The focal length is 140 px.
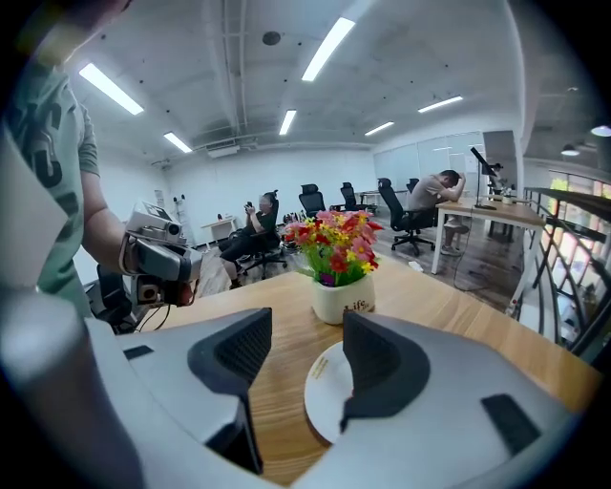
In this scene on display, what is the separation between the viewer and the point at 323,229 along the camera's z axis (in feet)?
0.725

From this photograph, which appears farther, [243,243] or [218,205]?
[218,205]

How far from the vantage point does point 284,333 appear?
0.774 feet

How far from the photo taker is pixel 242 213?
4569 millimetres

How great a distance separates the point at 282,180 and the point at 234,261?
386.8cm

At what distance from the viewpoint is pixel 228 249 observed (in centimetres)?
159.7

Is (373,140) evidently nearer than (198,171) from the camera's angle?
No

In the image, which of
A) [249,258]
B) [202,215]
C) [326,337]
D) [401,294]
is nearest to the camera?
[326,337]

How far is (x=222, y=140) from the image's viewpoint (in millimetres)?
3231

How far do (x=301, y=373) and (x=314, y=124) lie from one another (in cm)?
574.9

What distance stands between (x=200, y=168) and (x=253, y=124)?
2272 millimetres

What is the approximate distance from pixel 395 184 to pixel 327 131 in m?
3.171

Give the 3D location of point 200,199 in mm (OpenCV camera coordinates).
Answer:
(-3558, -1396, 4058)

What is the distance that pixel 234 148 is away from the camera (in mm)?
3690

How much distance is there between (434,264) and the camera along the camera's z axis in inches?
48.53

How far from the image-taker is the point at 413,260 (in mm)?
1612

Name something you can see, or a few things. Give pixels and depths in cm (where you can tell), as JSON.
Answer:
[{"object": "plate", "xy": [325, 402]}, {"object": "flower pot", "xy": [343, 286], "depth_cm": 22.7}]

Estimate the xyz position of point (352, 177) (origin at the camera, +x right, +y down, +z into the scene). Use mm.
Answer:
(1833, -2590, 5415)
